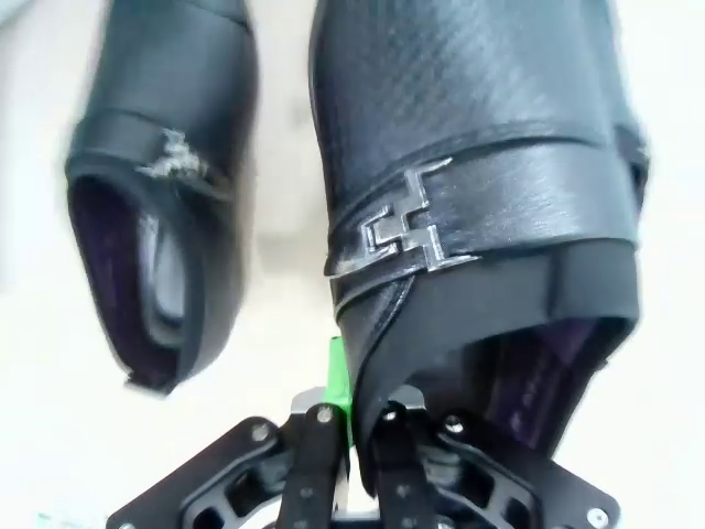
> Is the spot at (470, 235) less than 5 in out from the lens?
yes
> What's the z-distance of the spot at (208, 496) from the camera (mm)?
It's 80 mm away.
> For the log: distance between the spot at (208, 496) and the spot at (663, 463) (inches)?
It comes to 21.7 in.
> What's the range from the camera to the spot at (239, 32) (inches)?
7.1 in, roughly.
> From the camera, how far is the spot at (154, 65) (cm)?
It's 15.8 cm away.
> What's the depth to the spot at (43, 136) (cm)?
The depth is 21.7 cm.
